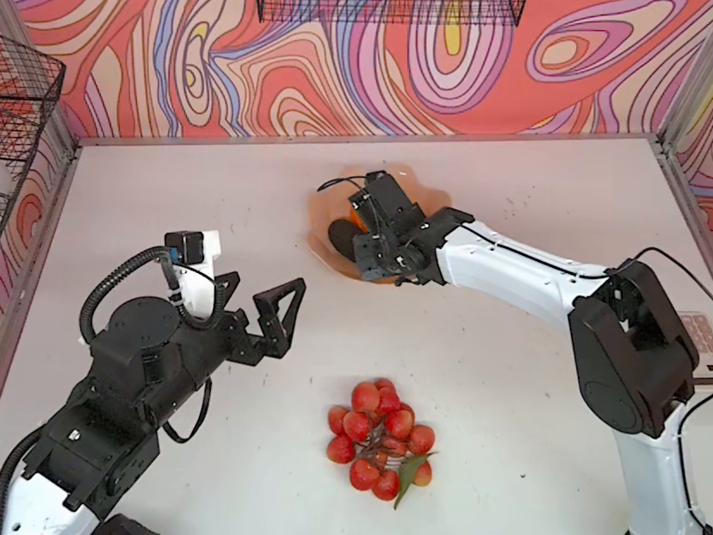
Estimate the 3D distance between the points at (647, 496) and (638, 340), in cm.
17.4
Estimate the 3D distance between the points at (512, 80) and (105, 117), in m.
0.79
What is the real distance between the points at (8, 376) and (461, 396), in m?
0.66
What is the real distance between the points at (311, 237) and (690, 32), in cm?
75.8
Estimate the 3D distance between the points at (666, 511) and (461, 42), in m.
0.79
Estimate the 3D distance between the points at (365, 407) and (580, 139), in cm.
75.9
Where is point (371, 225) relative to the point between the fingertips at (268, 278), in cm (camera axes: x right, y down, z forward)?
12.0, -5.8, 6.7
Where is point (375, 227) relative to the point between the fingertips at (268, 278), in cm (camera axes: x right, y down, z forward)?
12.4, -5.6, 6.5
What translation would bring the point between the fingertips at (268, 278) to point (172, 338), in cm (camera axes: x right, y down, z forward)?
-5.8, 2.6, -18.9
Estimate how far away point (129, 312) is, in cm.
53.5
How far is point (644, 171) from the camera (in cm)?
121.3
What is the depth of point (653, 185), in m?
1.18
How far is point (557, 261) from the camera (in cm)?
59.8
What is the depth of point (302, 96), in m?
1.21
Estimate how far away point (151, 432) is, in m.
0.54
